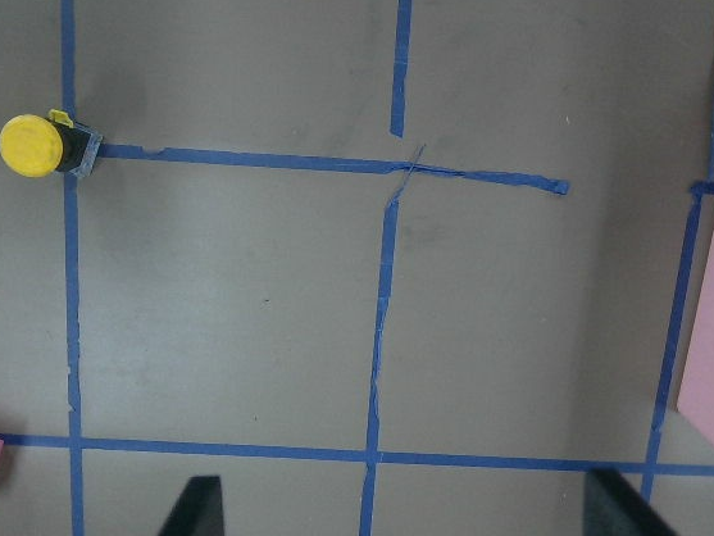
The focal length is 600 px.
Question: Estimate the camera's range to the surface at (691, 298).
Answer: 47.5cm

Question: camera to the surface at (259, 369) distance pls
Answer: 47.8cm

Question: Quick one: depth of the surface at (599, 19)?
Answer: 43.4cm

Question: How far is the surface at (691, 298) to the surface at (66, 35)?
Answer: 51.6cm

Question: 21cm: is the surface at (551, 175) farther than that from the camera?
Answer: Yep

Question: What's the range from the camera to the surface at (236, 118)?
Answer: 44.1cm

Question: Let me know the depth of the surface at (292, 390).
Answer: 48.2cm

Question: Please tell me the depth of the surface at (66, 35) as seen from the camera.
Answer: 42.7cm

